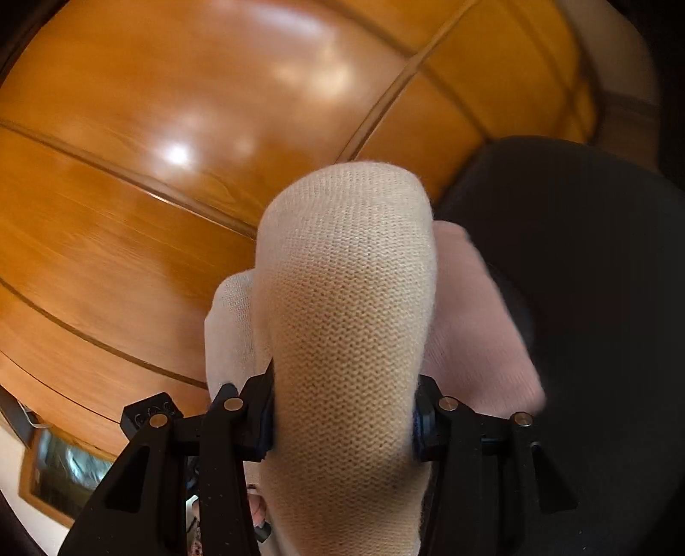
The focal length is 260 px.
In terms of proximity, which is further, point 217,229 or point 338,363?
point 217,229

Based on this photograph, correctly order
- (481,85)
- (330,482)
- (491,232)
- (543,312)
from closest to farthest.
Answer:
1. (330,482)
2. (543,312)
3. (491,232)
4. (481,85)

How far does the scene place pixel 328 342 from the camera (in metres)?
0.085

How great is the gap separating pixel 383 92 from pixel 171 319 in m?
0.559

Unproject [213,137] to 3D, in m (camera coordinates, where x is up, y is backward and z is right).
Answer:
(0.234, -0.334, -0.195)

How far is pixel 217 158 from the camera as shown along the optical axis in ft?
1.157

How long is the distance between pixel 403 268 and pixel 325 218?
0.034m

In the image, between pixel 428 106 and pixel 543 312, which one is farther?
pixel 428 106

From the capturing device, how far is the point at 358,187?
0.100 metres

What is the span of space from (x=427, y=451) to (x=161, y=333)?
0.512m

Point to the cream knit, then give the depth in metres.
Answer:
(346, 299), 0.087 metres

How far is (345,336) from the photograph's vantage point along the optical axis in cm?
8.5

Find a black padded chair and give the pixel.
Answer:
(577,278)

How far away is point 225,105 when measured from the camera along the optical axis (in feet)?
1.030

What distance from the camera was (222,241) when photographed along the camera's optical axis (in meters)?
0.406

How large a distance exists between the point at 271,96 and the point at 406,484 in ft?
1.535

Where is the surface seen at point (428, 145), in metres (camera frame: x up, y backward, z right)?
(0.263, -0.422, 0.169)

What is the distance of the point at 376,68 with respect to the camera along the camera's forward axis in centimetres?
33.4

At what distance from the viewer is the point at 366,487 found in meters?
0.069
